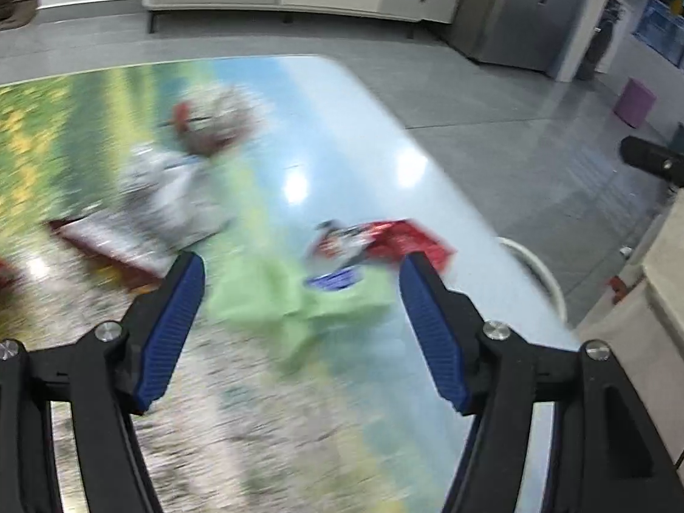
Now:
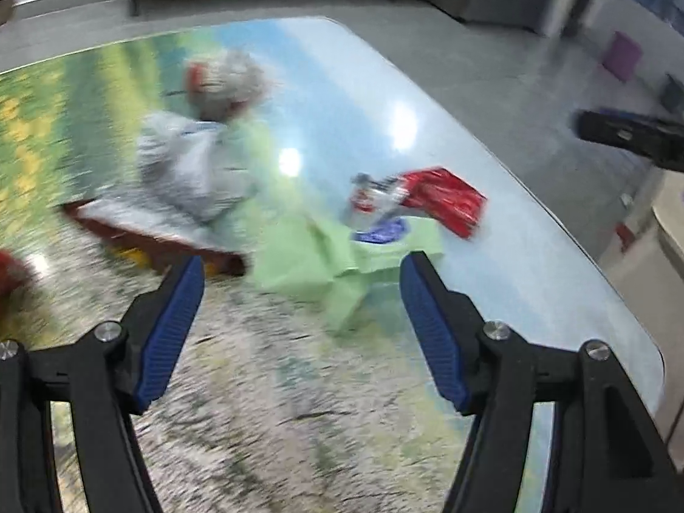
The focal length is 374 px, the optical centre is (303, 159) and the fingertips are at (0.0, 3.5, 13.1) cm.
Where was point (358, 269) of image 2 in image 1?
[306, 312]
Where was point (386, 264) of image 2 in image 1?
[337, 309]
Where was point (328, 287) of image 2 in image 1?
[278, 324]
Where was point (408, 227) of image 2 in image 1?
[365, 276]
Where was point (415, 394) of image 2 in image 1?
[350, 432]
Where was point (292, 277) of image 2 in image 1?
[246, 310]
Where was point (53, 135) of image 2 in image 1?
[51, 151]
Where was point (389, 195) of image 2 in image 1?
[353, 242]
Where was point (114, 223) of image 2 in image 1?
[93, 243]
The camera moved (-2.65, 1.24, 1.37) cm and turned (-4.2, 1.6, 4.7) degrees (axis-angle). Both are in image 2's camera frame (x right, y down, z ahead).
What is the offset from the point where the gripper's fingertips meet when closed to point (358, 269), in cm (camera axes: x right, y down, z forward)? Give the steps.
In image 1: (306, 312)
Lens distortion: small
Corrected for the turn = (306, 312) rotated by (4.2, -1.6, -4.7) degrees = (307, 281)
Parallax in x = 307 − 358 = -51 px
Pixels from centre = 307 − 303 = 4 px
Depth = (focal length × move right − pixels from centre × move ahead) / parallax = (374 × (-2.65) − 4 × 1.37) / (-51) = (-991.1 − 5.48) / (-51) = -996.58 / (-51) = 19.5 cm
Right of the camera ≈ 3.0 cm
Down from the camera ≈ 6.0 cm
From the fingertips = (right, down, depth) − fingertips = (3.0, 6.0, 19.5) − (0.0, 3.5, 13.1) = (3.0, 2.5, 6.4) cm
Between the fingers? no
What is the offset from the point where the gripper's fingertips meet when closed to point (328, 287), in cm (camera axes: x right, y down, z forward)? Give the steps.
In image 1: (278, 324)
Lens distortion: small
Corrected for the turn = (278, 324) rotated by (4.2, -1.6, -4.7) degrees = (281, 294)
Parallax in x = 281 − 328 = -47 px
Pixels from centre = 281 − 303 = -22 px
Depth = (focal length × move right − pixels from centre × move ahead) / parallax = (374 × (-2.65) − (-22) × 1.37) / (-47) = (-991.1 − (-30.14)) / (-47) = -960.96 / (-47) = 20.4 cm
Right of the camera ≈ 1.5 cm
Down from the camera ≈ 7.3 cm
From the fingertips = (right, down, depth) − fingertips = (1.5, 7.3, 20.4) − (0.0, 3.5, 13.1) = (1.5, 3.8, 7.3) cm
Between the fingers? no
